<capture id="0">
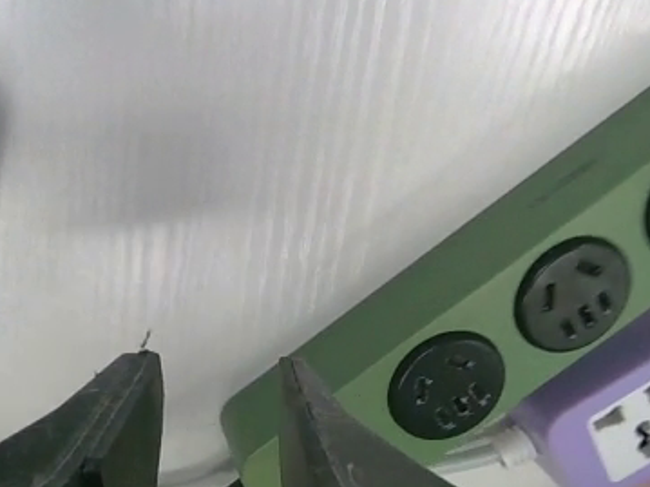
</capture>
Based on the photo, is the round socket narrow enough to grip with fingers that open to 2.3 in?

yes

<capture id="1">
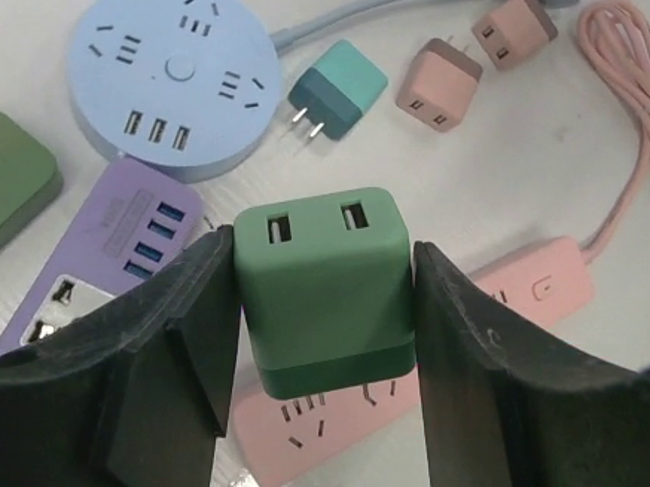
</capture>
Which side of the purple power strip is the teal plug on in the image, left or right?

right

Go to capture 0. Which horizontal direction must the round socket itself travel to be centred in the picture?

left

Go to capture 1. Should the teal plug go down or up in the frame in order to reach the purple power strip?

down

